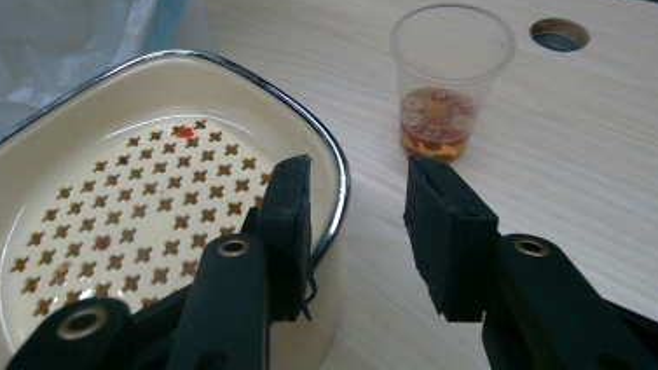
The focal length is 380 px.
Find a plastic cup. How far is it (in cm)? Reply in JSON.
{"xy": [451, 39], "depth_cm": 24.7}
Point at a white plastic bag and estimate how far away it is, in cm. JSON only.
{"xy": [65, 11], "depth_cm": 21.0}
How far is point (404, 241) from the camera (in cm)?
24.6
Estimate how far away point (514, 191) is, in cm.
25.8
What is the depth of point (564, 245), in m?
0.233
